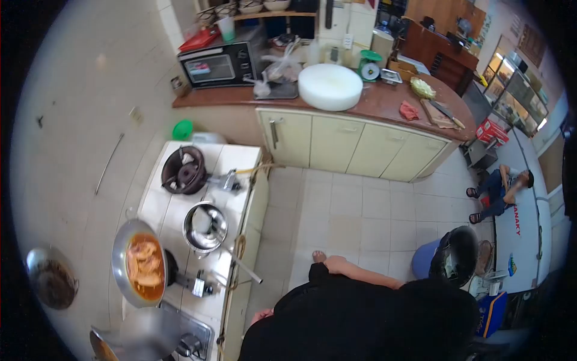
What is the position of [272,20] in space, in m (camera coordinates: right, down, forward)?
(-0.164, -1.094, 0.971)

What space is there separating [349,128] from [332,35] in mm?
664

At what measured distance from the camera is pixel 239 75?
1.06 m

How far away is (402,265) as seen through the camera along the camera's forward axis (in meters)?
1.27

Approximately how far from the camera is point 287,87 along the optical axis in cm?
112.0

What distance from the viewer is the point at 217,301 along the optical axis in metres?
0.70

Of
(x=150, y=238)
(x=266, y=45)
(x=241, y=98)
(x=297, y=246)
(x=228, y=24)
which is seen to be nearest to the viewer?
(x=150, y=238)

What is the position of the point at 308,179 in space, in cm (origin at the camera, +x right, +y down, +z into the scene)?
(12.6, 5.1, 171.7)

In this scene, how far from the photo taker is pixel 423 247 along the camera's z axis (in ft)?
3.88

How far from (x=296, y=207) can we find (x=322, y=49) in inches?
51.25

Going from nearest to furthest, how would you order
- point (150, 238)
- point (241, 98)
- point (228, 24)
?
point (150, 238)
point (228, 24)
point (241, 98)

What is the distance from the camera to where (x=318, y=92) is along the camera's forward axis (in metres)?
0.99

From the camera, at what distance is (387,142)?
120.1 centimetres

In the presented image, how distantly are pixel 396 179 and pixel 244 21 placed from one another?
6.092 ft

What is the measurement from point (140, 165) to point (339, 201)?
5.237ft

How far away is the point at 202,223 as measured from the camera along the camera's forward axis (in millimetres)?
835

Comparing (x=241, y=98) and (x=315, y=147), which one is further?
(x=315, y=147)

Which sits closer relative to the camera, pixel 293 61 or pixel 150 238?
pixel 150 238

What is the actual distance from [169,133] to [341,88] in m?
1.29

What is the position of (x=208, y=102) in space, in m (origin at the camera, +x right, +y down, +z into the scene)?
(-0.639, -0.529, 1.191)

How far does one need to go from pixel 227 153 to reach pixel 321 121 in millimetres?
629

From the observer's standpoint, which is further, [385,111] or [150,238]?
[385,111]

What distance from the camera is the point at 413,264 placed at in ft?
3.99
